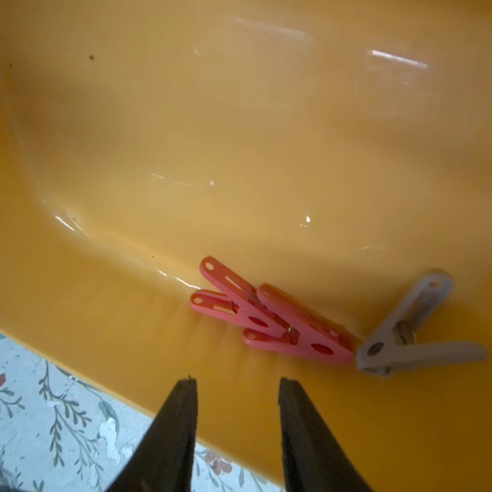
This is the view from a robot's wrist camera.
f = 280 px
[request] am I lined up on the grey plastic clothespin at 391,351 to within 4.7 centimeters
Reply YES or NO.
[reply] NO.
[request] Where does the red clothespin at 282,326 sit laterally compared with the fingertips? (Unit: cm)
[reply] Right by 2 centimeters.
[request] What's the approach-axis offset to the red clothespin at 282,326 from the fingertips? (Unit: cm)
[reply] 5 centimeters.
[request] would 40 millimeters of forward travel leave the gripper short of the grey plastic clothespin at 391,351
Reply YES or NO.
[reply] NO.
